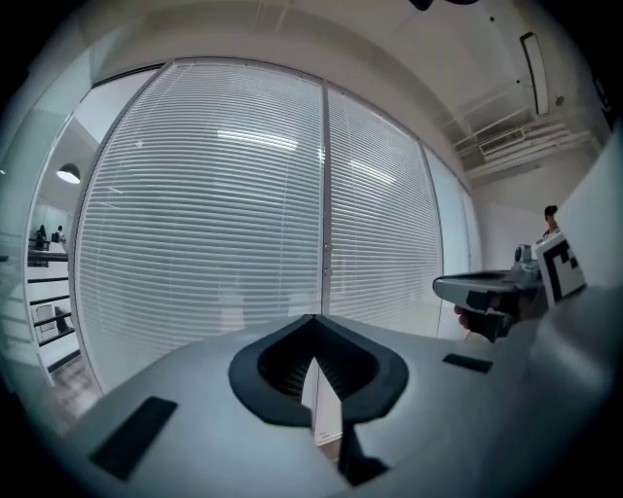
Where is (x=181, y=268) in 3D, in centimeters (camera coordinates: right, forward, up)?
(-29.3, 26.1, -4.7)

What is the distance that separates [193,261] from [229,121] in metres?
0.416

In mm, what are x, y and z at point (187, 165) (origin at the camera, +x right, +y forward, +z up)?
(-315, 272, 207)

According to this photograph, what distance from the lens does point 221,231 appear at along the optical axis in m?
0.313

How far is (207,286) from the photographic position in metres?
0.287

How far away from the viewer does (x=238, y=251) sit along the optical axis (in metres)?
0.328

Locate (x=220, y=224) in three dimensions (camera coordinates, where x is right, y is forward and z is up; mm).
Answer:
(-220, 312, 57)

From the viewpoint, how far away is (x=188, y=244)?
0.273 m

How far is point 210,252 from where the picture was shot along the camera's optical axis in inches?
11.72

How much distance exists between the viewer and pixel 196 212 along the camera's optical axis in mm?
285

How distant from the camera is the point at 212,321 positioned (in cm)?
28.1

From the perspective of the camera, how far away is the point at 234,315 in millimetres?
307

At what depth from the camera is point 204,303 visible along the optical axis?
0.915 feet
